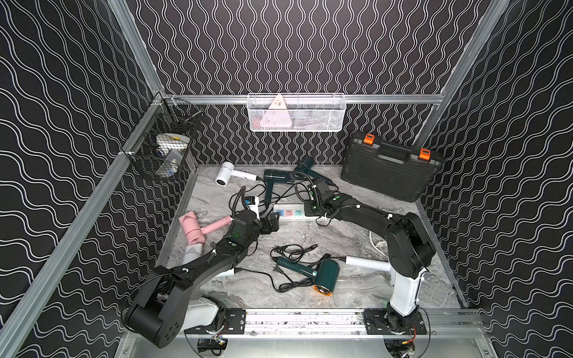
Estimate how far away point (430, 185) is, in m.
1.055
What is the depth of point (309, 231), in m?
0.982
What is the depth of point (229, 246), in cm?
66.1
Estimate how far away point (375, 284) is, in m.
0.840
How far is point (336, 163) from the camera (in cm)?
126.7
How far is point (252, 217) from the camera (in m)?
0.682
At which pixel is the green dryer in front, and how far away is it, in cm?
(325, 275), 81.5 cm
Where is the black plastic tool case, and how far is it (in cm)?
(402, 173), 95.2 cm
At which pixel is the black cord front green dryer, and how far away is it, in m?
(298, 252), 0.878 m
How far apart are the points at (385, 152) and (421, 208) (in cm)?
40.3
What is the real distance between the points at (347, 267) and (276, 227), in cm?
33.5
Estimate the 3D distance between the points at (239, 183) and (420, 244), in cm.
86.4
